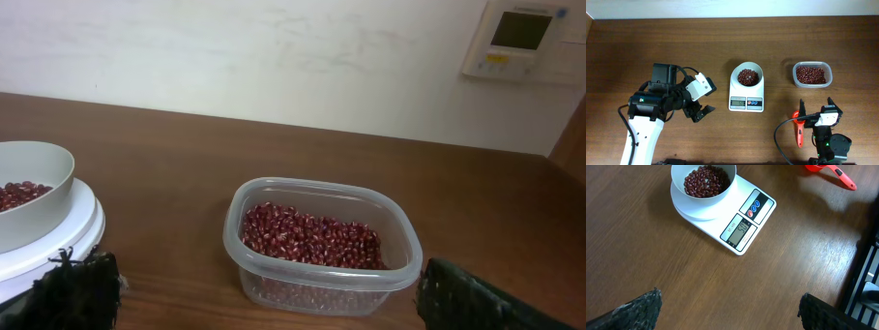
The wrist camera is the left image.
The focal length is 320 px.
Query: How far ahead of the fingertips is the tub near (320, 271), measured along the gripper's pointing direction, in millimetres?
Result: 97
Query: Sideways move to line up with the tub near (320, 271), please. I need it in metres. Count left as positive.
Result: -0.033
